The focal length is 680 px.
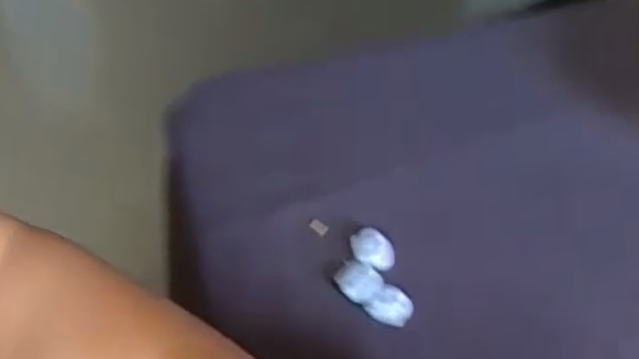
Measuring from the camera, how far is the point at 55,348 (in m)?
0.32

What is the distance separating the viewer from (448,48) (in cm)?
45.1

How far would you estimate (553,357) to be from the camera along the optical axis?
37.7 centimetres

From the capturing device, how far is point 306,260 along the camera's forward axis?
0.40 m

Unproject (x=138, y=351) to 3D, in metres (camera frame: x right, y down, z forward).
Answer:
(-0.075, 0.074, 0.299)

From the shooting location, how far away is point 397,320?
37.0 cm

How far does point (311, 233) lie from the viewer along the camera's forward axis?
412 mm

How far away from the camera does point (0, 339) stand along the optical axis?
32.3 cm

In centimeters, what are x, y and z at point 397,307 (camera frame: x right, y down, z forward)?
(4.5, 7.1, 37.2)

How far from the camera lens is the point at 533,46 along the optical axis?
48.2cm

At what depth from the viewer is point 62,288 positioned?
1.033 feet

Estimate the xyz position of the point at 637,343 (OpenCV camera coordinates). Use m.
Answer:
(0.179, 0.092, 0.363)
